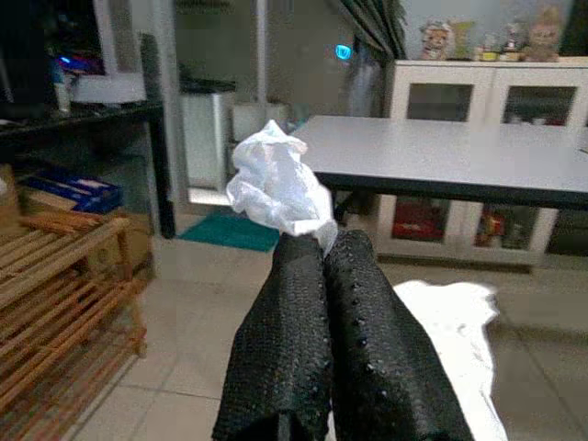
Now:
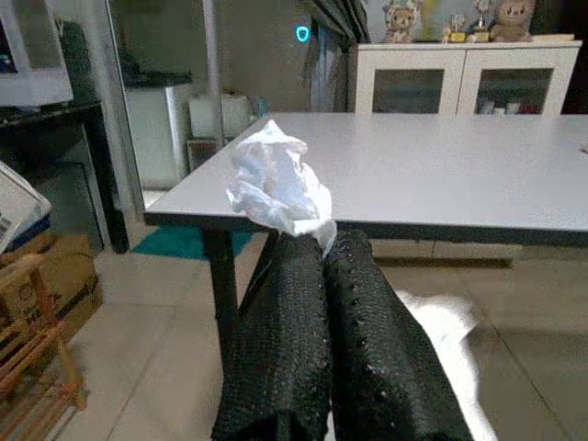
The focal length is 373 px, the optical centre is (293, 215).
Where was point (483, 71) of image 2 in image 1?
[511, 87]
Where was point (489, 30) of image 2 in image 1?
[519, 51]
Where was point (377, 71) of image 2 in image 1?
[411, 84]
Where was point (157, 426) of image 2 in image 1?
[205, 377]
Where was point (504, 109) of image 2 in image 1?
[530, 123]
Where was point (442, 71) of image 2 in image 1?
[472, 86]
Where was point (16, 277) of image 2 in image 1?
[107, 235]
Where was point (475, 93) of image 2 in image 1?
[502, 107]
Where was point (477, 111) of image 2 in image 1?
[504, 123]
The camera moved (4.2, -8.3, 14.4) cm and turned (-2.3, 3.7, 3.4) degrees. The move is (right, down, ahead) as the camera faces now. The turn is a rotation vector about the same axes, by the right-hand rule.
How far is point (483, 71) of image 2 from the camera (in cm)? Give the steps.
In image 1: (511, 87)
Lens distortion: small
Without the rotation = (511, 87) rotated by (2.3, -3.7, -3.4) degrees = (475, 63)
Shift in x = 475 - 483 = -8 px, too small to triangulate
Depth by eye: about 124.8 cm
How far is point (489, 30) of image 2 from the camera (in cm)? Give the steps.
In image 1: (519, 51)
Lens distortion: small
Without the rotation = (519, 51) rotated by (2.3, -3.7, -3.4) degrees = (481, 27)
Shift in x = 481 - 489 = -8 px, too small to triangulate
Depth by eye: about 142.0 cm
